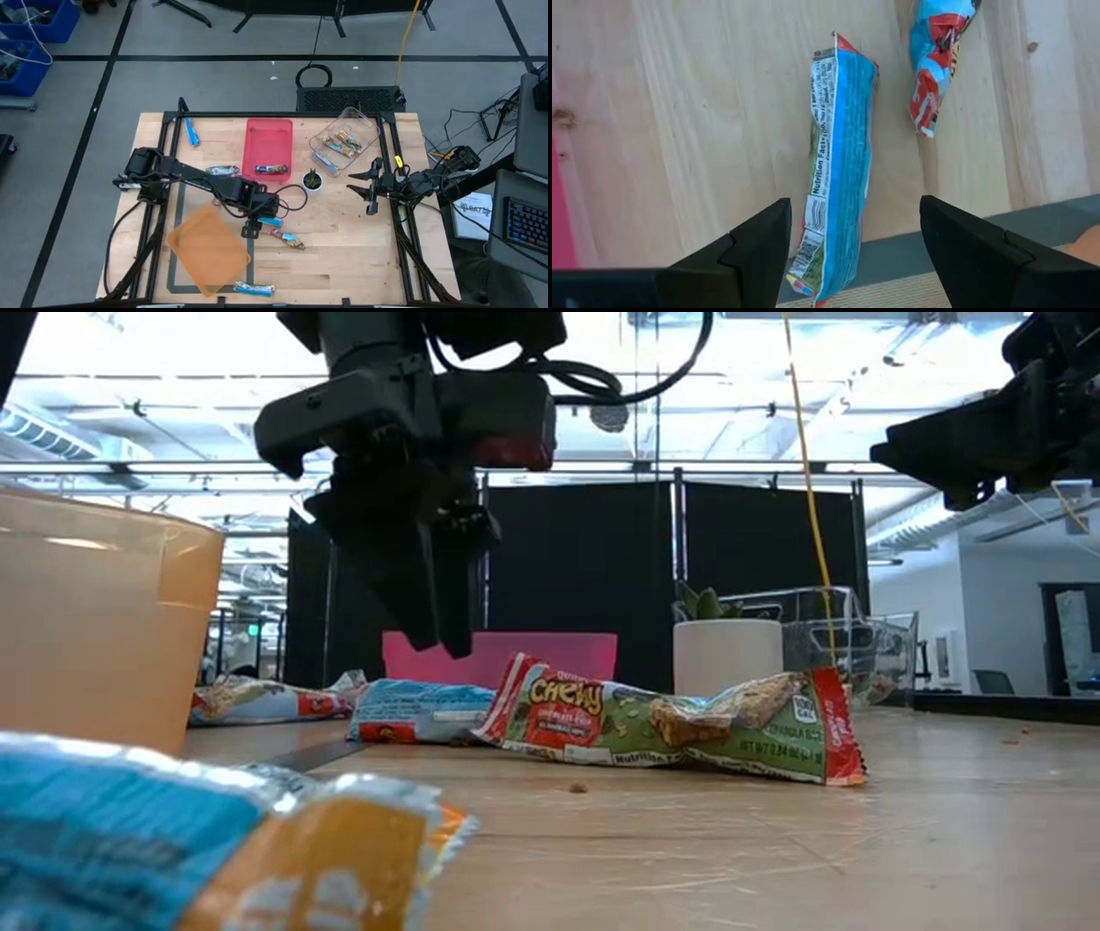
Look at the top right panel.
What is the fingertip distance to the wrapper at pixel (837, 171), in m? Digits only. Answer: 0.024
